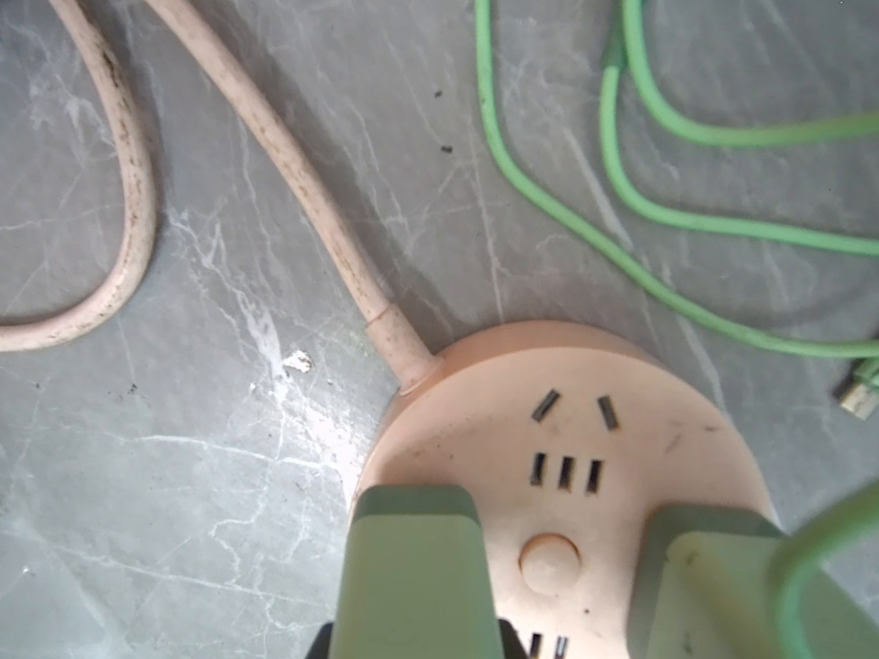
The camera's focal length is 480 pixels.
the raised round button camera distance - 109 mm
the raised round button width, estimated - 14 mm
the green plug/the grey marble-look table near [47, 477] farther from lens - The grey marble-look table
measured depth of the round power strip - 103 mm
